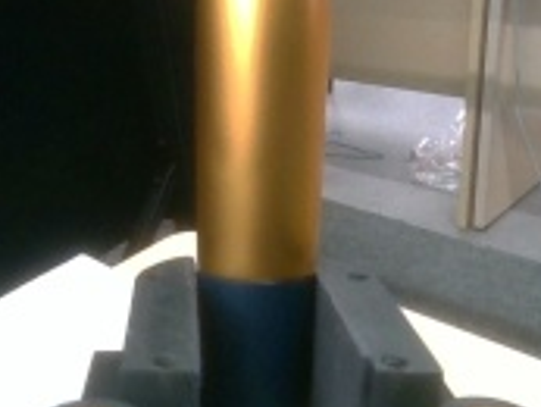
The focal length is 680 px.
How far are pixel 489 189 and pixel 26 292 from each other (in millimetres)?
1576

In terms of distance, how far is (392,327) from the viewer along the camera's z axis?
82 millimetres

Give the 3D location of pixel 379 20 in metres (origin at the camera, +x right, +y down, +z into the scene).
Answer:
(0.273, -0.465, 1.847)

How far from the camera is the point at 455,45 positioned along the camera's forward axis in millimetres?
1738

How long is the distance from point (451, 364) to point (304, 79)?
0.329 metres

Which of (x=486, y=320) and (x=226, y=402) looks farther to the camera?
(x=486, y=320)

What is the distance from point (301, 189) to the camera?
0.092m

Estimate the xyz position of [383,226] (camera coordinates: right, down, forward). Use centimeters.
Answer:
(30.9, 7.0, 195.9)

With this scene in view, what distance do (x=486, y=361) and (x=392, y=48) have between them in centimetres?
156.1

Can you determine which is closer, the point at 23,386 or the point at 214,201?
the point at 214,201

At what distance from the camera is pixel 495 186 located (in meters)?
1.865

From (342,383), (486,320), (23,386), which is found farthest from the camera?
(486,320)

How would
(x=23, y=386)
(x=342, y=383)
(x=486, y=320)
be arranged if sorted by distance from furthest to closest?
(x=486, y=320) → (x=23, y=386) → (x=342, y=383)

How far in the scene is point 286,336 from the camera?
92mm

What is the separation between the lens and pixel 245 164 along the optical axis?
89mm

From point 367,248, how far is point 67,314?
1571mm

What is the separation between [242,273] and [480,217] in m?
1.851

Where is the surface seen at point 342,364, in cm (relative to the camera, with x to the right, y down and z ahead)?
(0.8, 1.9, 8.1)

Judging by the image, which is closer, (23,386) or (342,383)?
(342,383)

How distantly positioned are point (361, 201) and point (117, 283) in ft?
5.495

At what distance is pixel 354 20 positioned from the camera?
1.894 m

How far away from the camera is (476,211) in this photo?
1843 mm

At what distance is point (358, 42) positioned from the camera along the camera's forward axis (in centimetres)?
191.9
